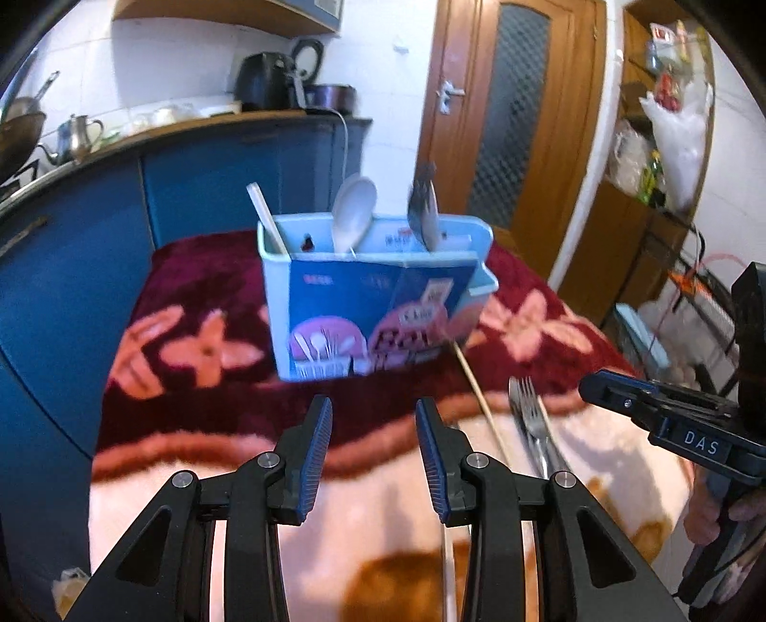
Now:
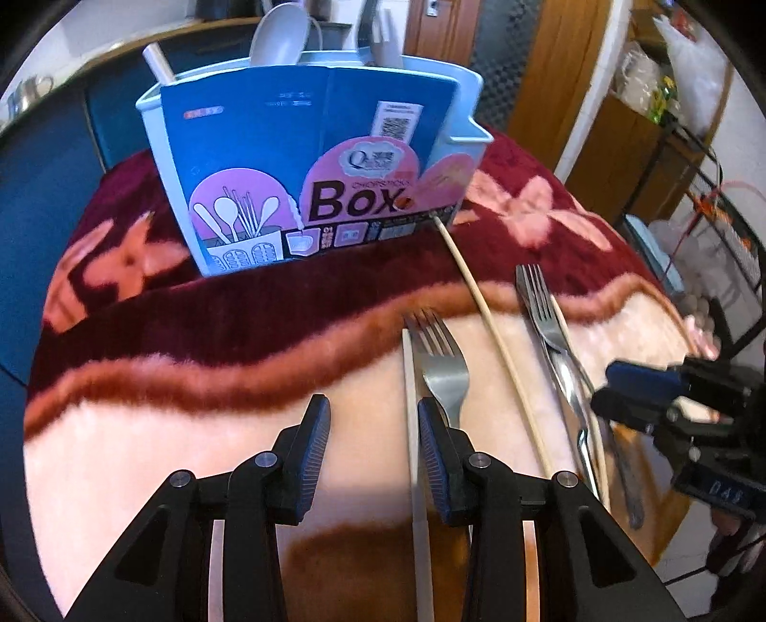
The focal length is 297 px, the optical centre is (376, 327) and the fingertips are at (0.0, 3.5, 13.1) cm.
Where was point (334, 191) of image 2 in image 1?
[392, 335]
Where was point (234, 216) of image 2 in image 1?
[323, 346]
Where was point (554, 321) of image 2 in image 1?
[539, 416]
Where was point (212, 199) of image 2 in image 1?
[310, 333]
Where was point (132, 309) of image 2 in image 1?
[228, 397]
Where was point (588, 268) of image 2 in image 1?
[569, 371]
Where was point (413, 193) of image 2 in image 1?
[442, 332]
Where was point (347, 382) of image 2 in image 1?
[398, 461]
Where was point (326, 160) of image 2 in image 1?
[390, 316]
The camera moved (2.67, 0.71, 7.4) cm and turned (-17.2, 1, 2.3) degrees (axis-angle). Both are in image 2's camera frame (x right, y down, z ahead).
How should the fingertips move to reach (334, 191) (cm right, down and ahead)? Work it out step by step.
Match in image 1: (392, 335)
Lens distortion: too large to triangulate
Estimated depth: about 13.1 cm
Right of the camera: about -2.0 cm
Down from the camera: about -6.6 cm
From the fingertips = (right, down, depth) - fingertips = (-2.0, -6.6, 13.1) - (0.0, 3.5, 13.1) = (-2.0, -10.1, 0.0) cm
Between the fingers? no
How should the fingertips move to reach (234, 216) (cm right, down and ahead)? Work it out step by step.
Match in image 1: (323, 346)
Lens distortion: too large to triangulate
Estimated depth: about 12.4 cm
Right of the camera: about -6.8 cm
Down from the camera: about -5.4 cm
From the fingertips = (right, down, depth) - fingertips = (-6.8, -5.4, 12.4) - (0.0, 3.5, 13.1) = (-6.8, -8.9, -0.7) cm
Between the fingers? no
